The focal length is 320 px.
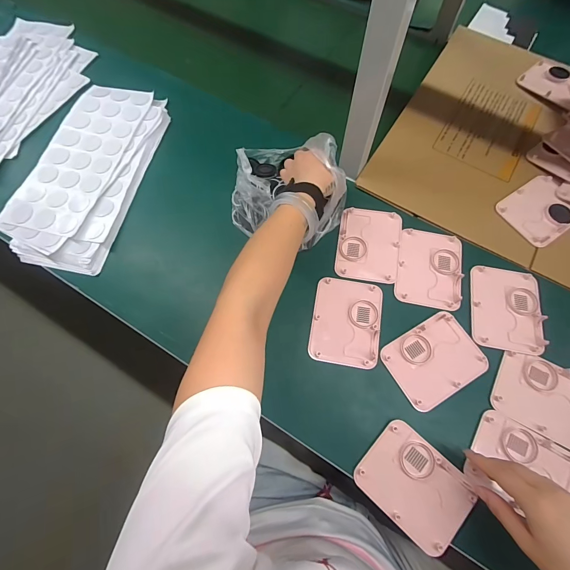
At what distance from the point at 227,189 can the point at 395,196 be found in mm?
316

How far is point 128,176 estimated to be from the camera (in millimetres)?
564

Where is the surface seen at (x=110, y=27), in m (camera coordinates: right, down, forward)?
(-0.394, -0.582, 0.732)

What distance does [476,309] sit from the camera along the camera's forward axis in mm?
474

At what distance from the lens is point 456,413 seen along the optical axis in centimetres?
42.9

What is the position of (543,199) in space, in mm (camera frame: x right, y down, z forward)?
(428, -142, 538)

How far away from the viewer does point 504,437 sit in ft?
1.37

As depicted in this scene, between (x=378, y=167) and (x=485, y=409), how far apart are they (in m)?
0.46

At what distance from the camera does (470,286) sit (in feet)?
1.61

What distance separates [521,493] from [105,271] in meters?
0.59

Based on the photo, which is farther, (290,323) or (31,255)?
(31,255)

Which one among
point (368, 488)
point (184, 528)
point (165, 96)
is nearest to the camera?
point (184, 528)

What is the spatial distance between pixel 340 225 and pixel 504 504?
40.2 cm

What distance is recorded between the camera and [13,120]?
0.62 m

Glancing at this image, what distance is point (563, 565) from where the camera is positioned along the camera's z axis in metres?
0.28

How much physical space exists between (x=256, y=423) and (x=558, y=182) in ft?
2.11

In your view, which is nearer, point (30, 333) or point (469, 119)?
point (469, 119)

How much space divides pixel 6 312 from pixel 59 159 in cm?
107.4

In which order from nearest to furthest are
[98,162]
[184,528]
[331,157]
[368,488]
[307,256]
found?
[184,528] → [368,488] → [331,157] → [307,256] → [98,162]

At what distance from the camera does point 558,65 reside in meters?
0.65

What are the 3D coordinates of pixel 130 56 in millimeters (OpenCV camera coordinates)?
(-333, -494, 701)

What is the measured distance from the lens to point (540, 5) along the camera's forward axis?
0.94m

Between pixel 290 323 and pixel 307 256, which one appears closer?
pixel 290 323
